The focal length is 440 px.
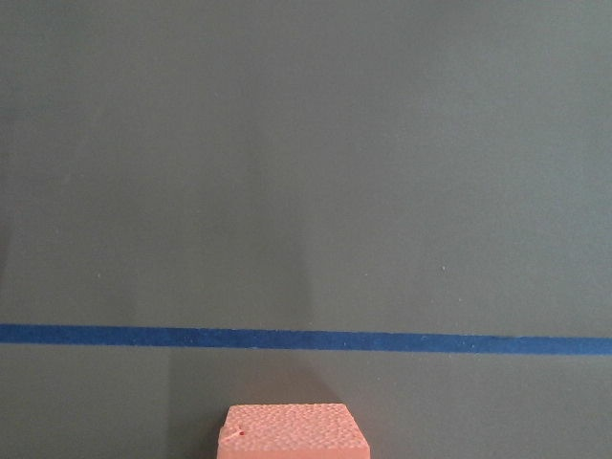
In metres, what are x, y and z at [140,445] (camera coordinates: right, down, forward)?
(-0.084, 0.108, 0.224)

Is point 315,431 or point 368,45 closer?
point 315,431

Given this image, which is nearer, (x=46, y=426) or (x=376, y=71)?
(x=46, y=426)

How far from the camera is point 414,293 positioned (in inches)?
9.59

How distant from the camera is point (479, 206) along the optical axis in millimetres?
252

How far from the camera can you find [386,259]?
0.24m

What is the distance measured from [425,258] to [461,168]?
5.6 cm

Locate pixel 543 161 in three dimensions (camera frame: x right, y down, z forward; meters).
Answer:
(0.137, -0.041, 0.257)

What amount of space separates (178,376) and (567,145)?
0.25 meters

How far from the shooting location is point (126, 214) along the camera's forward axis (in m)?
0.24

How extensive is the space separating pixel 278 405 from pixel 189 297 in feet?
0.24

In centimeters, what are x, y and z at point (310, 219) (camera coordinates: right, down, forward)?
(0.2, -0.7, 24.3)

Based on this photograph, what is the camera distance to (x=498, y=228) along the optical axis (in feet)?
0.82

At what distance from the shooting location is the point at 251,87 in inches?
9.78

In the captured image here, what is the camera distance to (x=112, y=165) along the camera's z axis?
0.24m

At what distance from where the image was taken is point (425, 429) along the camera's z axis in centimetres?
23.7

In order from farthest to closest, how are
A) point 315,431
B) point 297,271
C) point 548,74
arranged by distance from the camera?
1. point 548,74
2. point 297,271
3. point 315,431

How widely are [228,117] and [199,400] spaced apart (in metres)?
0.15

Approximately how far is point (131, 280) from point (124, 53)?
0.13 metres

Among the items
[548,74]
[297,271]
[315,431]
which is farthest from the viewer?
[548,74]

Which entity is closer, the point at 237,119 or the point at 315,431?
the point at 315,431

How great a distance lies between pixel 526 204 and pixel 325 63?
0.14 metres

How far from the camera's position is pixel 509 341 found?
24.5cm
